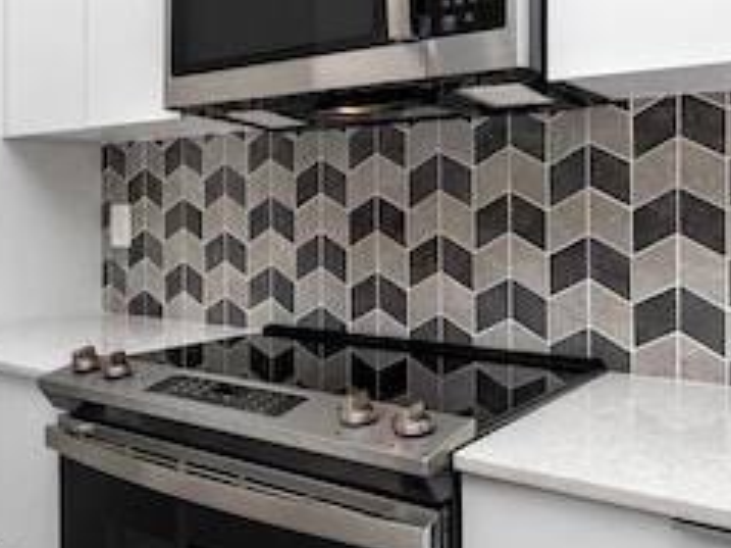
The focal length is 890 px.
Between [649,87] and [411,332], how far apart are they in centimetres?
70

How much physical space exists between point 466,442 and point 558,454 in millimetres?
110

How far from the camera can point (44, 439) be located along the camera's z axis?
1594 millimetres

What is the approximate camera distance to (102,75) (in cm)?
192

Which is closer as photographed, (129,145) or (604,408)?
(604,408)

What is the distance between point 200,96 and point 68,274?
97 cm

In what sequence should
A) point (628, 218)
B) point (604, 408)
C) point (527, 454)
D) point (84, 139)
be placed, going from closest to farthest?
point (527, 454), point (604, 408), point (628, 218), point (84, 139)

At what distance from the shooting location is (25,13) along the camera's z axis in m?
2.09

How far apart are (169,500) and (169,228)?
3.42 ft

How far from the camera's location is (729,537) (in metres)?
0.97

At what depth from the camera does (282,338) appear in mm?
1982

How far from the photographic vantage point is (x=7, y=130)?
217 cm

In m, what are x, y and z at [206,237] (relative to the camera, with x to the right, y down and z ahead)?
(-0.41, -0.09, 2.19)

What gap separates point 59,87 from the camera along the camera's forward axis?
202 centimetres

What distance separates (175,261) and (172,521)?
1005mm

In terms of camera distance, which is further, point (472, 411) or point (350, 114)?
point (350, 114)

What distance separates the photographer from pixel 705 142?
5.17 ft

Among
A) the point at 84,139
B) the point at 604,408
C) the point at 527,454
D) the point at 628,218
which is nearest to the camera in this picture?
the point at 527,454

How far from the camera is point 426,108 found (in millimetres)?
1680

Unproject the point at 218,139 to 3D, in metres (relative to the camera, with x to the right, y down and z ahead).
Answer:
(-0.37, -0.33, 2.15)

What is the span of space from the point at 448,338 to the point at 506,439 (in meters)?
0.67

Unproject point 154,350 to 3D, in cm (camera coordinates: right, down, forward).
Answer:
(-44, 16, 178)

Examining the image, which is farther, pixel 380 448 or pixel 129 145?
pixel 129 145
